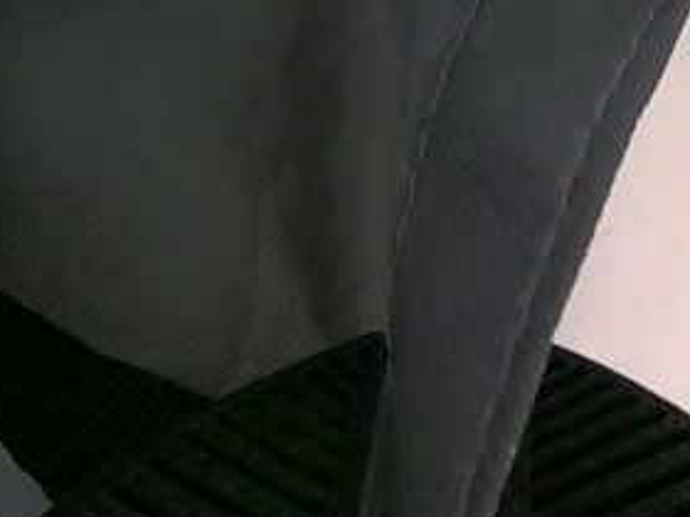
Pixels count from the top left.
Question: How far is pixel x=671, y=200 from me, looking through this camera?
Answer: About 384 millimetres

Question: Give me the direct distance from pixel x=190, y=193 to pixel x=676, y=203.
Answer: About 228 millimetres

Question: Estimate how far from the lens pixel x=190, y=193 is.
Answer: About 236 millimetres

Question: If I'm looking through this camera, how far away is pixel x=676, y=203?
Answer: About 385 millimetres

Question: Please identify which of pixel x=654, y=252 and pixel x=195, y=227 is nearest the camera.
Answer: Pixel x=195, y=227

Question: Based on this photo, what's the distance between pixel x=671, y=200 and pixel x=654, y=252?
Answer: About 25 millimetres

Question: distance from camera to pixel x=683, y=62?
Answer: About 397 millimetres

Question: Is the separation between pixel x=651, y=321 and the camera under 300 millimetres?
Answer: Nope

